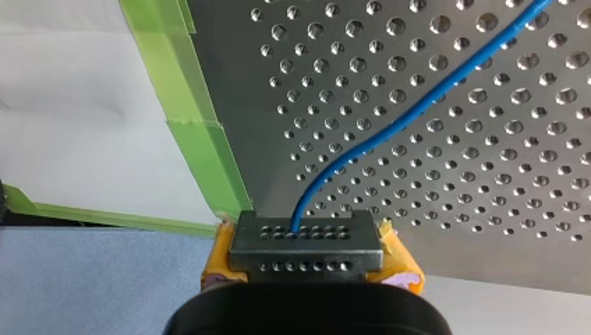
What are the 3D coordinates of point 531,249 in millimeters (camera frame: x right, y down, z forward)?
(167, 50, 300)

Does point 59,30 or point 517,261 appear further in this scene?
point 517,261

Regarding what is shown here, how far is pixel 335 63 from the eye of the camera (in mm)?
231

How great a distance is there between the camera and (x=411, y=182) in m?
0.283

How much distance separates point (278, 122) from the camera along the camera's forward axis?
27.5 cm

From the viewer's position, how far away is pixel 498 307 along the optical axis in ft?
1.250

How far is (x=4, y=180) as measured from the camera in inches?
17.83

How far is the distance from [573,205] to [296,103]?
0.184m

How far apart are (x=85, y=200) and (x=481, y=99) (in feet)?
1.259

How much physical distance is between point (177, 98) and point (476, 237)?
23.4 cm

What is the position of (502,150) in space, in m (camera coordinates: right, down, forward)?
(0.119, -0.017, 0.244)

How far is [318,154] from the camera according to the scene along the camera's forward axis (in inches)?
11.32

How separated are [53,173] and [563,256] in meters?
0.444

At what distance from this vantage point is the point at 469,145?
249 mm

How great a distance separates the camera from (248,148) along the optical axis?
0.302m

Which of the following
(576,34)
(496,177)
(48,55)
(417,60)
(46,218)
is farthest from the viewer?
(46,218)

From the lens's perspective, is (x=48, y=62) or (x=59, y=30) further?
(x=48, y=62)

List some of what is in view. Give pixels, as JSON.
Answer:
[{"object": "blue cable", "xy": [417, 103]}]
